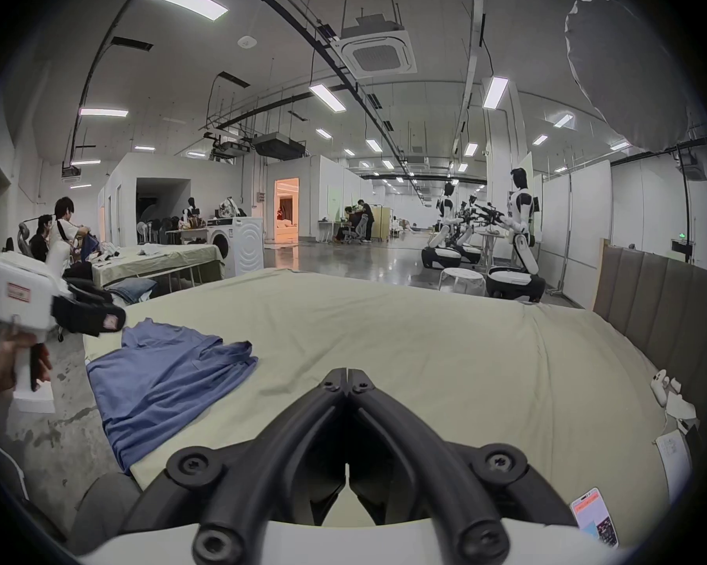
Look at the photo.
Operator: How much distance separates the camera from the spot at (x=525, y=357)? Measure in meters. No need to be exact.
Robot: 0.45 meters
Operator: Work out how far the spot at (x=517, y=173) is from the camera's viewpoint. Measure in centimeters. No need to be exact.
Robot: 190 centimeters
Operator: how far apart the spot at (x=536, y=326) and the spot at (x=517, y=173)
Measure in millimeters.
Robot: 2247 millimeters
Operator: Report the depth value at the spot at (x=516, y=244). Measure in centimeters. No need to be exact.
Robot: 209 centimeters
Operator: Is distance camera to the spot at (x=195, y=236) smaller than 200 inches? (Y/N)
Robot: Y
